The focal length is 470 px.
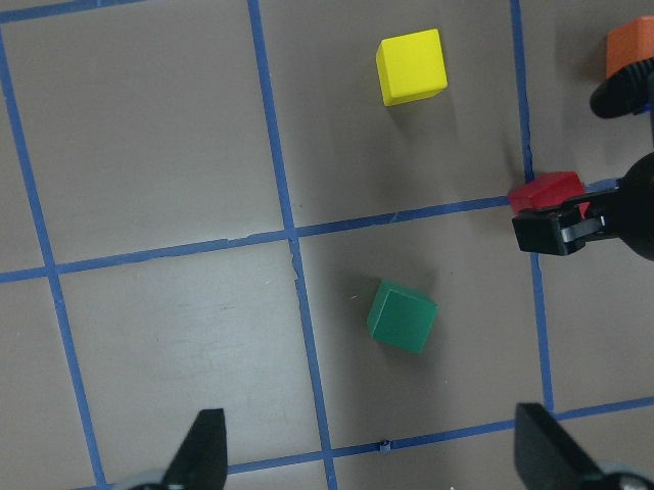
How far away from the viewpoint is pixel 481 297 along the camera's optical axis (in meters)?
0.487

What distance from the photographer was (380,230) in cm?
47.5

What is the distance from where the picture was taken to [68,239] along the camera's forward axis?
0.467 metres

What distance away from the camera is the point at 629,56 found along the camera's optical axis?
16.64 inches

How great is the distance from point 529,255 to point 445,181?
0.385 feet

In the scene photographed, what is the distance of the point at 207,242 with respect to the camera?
471mm

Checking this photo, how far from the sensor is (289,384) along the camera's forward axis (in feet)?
1.621

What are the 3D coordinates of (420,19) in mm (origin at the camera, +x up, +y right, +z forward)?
(213, 84, 448)

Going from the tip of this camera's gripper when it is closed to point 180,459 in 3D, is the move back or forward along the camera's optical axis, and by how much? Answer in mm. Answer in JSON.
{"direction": "back", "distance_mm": 45}

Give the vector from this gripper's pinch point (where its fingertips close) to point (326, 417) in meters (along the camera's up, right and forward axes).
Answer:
(-0.125, -0.017, 0.340)

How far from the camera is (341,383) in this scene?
1.625 ft

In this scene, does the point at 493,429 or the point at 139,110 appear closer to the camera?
the point at 139,110

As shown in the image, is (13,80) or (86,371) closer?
(13,80)

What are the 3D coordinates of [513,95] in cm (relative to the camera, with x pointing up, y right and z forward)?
(14.5, 17.7, 46.0)

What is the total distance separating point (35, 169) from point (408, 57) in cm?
36.7

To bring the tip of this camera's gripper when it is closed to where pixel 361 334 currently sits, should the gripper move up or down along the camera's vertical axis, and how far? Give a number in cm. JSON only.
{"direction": "down", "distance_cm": 3.5}

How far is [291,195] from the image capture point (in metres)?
0.467

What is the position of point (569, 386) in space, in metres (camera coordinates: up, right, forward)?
(-0.152, 0.254, 0.503)

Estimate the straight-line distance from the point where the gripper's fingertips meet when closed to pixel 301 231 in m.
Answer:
0.323

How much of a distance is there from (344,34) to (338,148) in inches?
4.20

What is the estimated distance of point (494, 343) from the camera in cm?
49.4

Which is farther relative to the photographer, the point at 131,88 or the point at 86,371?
the point at 86,371

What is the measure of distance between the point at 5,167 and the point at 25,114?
55 mm

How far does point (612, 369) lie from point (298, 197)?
14.90 inches
